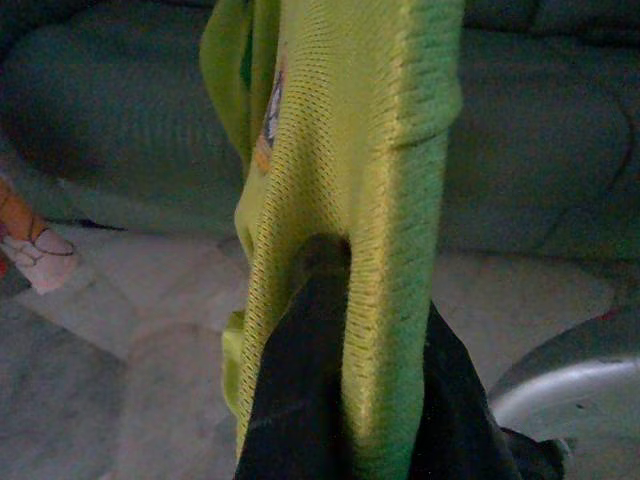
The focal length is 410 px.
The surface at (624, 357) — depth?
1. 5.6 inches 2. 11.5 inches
2.
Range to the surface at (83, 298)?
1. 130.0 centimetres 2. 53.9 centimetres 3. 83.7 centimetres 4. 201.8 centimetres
3.
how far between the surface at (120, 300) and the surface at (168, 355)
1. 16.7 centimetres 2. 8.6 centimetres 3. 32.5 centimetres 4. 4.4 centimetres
1.
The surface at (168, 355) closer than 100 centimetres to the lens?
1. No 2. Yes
2.
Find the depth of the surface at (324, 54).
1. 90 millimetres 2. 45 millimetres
1.
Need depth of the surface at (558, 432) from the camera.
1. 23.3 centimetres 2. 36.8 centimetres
2.
